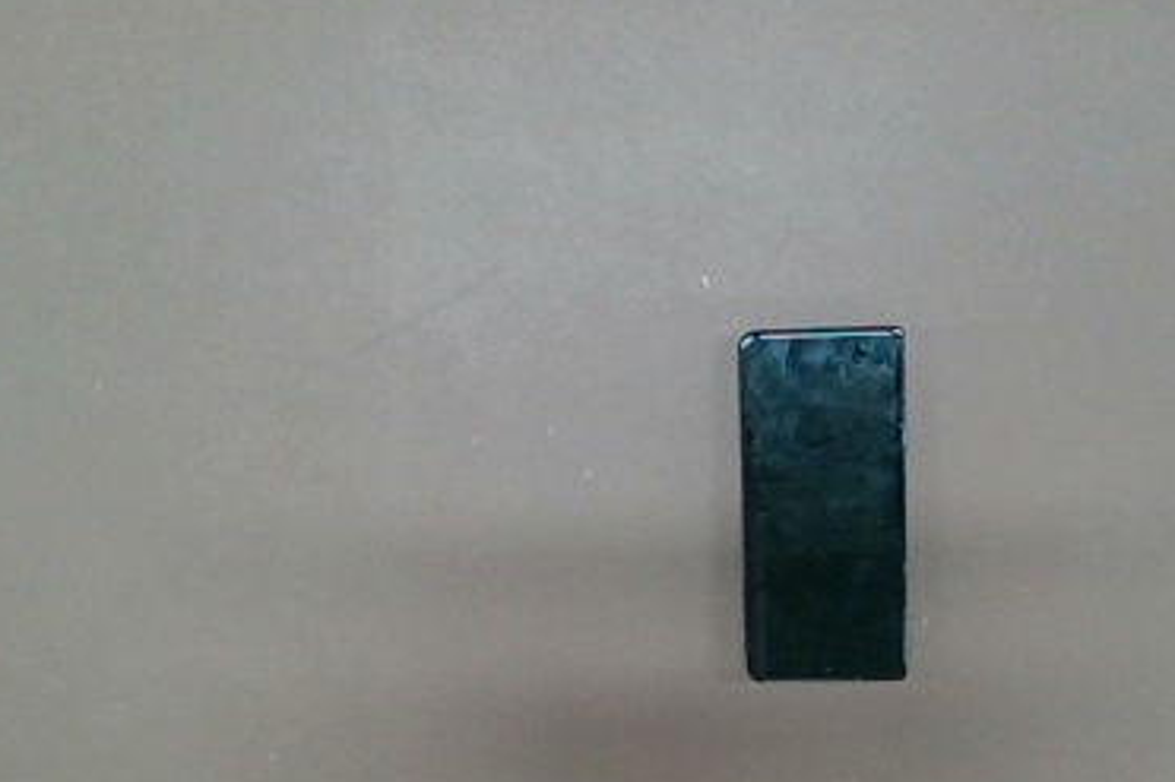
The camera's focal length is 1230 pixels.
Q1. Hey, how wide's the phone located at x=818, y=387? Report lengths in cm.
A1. 7.1 cm

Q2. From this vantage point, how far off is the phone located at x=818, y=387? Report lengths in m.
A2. 0.532 m

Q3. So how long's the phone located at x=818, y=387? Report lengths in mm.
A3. 154 mm

